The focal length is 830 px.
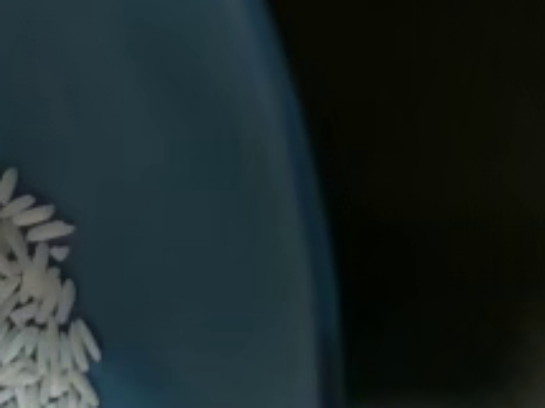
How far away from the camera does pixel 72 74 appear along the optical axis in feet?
0.347

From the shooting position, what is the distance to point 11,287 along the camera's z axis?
4.37 inches

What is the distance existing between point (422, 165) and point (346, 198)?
0.034 ft

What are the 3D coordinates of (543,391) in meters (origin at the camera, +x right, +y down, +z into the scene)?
(0.036, 0.026, 0.116)

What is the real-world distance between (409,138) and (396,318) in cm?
2.4

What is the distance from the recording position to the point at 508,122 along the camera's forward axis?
0.369 feet

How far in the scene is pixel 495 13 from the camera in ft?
0.364

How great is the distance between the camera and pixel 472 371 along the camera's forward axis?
0.116m

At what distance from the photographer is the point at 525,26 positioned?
111 mm

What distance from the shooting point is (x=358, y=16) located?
111 mm

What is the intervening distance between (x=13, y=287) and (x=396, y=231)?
0.053m

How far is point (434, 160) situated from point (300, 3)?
1.05 inches

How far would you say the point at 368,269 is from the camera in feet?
0.375

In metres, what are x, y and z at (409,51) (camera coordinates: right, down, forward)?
(0.017, -0.019, 0.111)

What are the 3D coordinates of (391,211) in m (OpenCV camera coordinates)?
(0.015, 0.001, 0.114)

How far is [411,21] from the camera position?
11.1 centimetres

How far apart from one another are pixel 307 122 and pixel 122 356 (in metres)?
0.040
